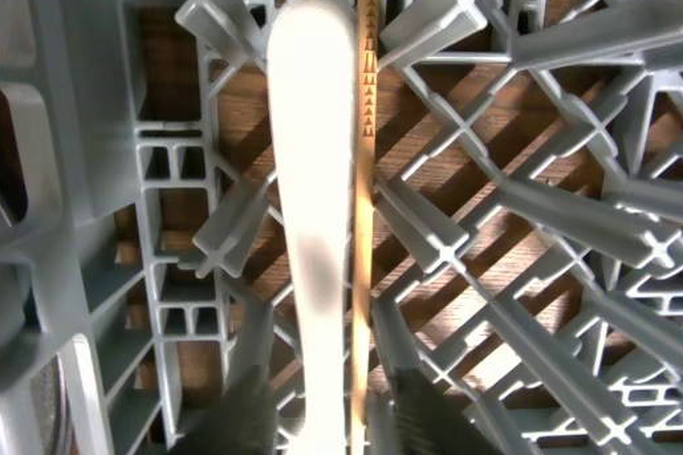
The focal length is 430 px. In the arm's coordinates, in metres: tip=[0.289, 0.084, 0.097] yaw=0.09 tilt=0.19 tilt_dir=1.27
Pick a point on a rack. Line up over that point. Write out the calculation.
Rack: pixel (33, 260)
Spot straight below the gripper: (317, 251)
Gap right in the picture: about -0.075 m
Gap up in the picture: about 0.022 m, after correcting for the viewing angle (in raw pixels, the point is below the landing spot)
Picture right, in the arm's axes = (cos(yaw), sin(yaw)) = (cos(0.09), sin(0.09)) = (0.996, 0.090)
Picture up, in the arm's axes = (-sin(yaw), cos(yaw)) = (-0.090, 0.996)
Move = gap right * picture right + gap up * picture up = -0.075 * (0.996, 0.090) + 0.022 * (-0.090, 0.996) = (-0.077, 0.015) m
Goal = tip + move = (0.289, 0.084) + (-0.077, 0.015) = (0.212, 0.099) m
Length of the move = sqrt((-0.077)^2 + 0.015^2) = 0.078 m
Lined up before moving (within 0.02 m)? 0.078 >= 0.02, so no
